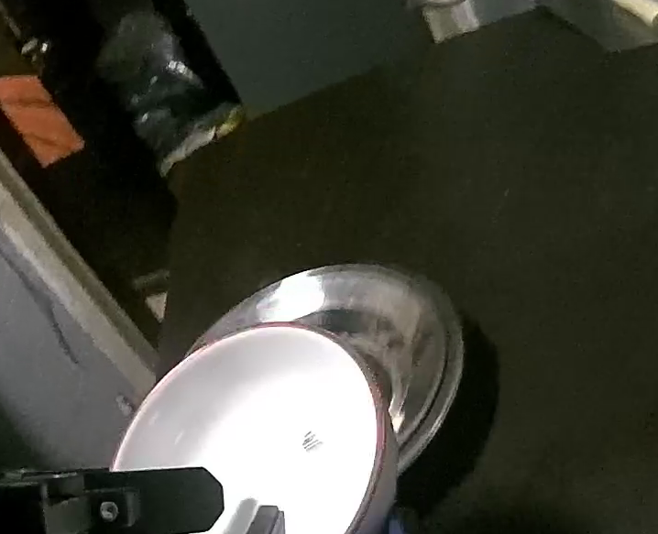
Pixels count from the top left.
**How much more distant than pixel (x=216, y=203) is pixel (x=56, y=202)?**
51.7 centimeters

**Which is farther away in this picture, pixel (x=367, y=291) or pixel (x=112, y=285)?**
pixel (x=112, y=285)

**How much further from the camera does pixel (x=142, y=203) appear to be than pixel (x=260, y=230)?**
126.1 centimeters

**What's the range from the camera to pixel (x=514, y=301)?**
35.3 centimeters

